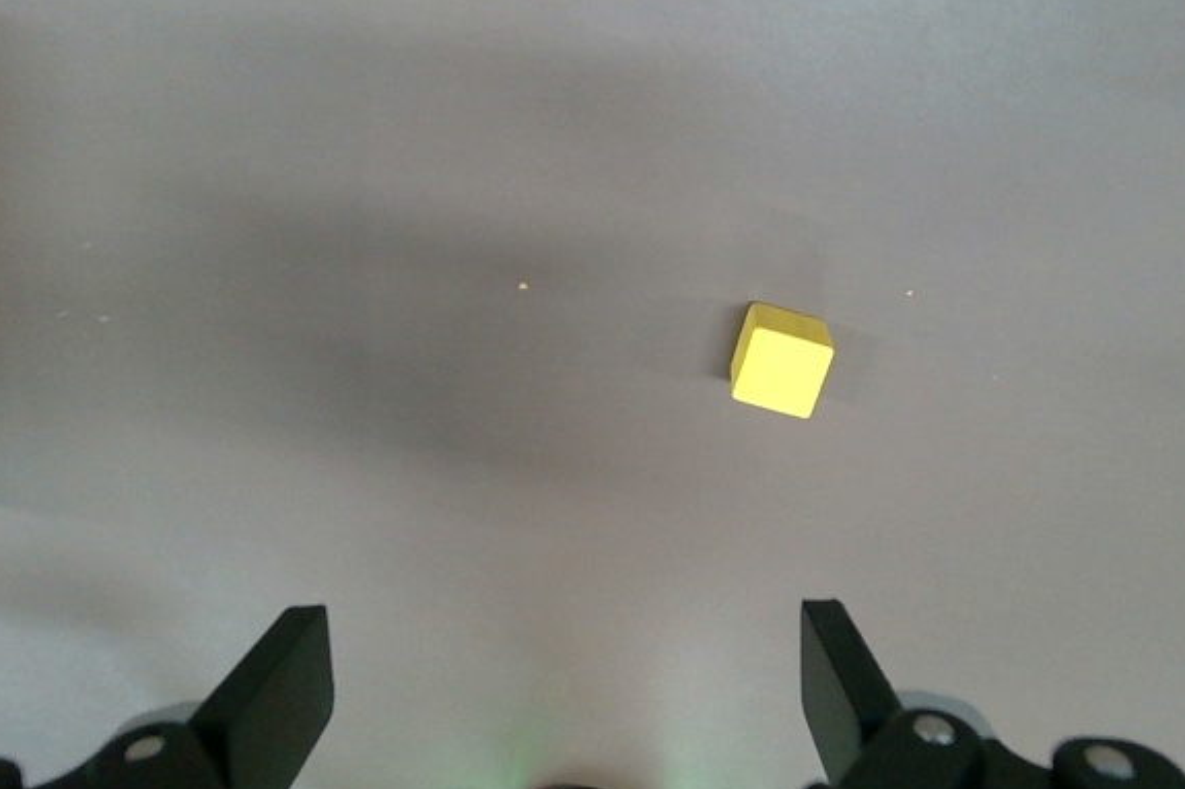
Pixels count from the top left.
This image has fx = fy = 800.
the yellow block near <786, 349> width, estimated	6 centimetres
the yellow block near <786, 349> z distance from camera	48 centimetres
